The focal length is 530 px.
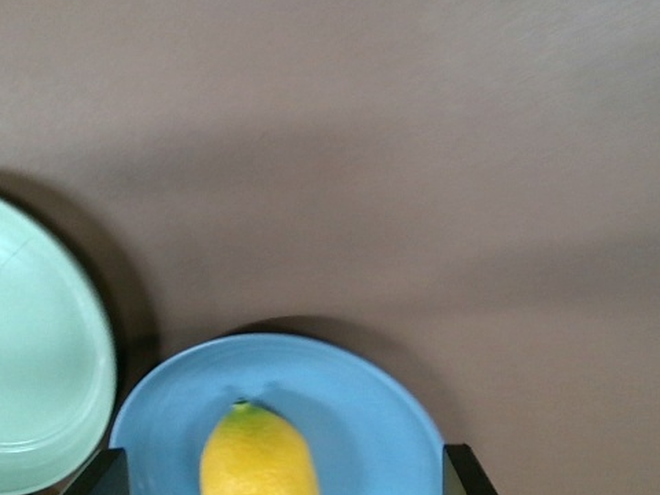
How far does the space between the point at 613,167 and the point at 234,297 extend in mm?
205

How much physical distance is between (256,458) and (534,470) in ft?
0.542

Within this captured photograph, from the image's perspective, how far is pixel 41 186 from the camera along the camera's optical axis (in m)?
0.288

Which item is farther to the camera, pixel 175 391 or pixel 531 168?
pixel 175 391

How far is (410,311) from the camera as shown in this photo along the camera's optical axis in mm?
288

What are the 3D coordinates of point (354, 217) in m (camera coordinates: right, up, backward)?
(0.012, 0.015, -0.277)

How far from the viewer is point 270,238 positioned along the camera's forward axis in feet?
0.932

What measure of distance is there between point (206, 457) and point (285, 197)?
0.456 feet

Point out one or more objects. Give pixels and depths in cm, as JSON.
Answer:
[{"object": "lemon", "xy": [260, 484], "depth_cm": 25.6}, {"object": "blue plate", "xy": [388, 437], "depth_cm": 29.5}]

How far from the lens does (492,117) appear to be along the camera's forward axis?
0.847 ft

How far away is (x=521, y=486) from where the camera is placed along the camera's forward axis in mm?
311

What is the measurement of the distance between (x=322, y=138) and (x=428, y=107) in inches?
2.11

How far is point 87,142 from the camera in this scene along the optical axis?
280mm

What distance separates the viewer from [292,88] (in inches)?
10.36

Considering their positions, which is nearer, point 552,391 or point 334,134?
point 334,134

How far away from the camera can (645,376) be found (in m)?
0.286

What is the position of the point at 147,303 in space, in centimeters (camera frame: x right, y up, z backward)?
(-10.4, -3.2, -30.0)

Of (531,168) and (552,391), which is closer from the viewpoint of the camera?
(531,168)
